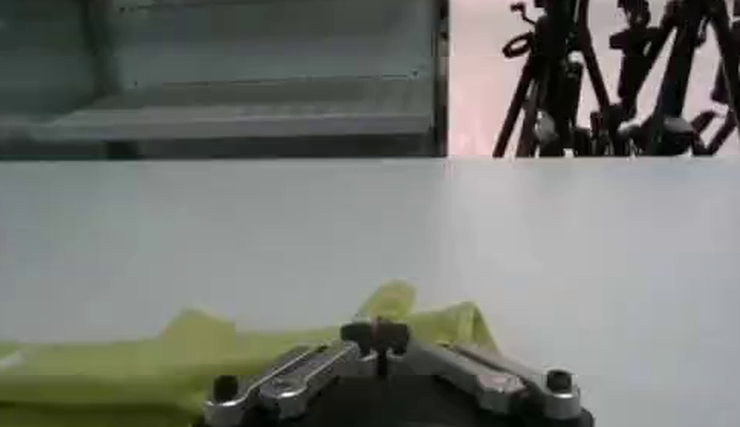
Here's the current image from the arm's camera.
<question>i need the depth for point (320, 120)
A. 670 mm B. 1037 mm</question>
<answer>B</answer>
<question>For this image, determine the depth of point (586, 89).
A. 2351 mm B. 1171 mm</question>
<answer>B</answer>
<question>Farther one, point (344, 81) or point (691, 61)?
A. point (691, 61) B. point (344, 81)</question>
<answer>B</answer>
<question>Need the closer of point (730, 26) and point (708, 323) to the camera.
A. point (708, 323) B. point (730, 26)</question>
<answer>A</answer>
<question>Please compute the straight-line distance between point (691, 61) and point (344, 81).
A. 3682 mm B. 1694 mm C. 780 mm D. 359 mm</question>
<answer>C</answer>
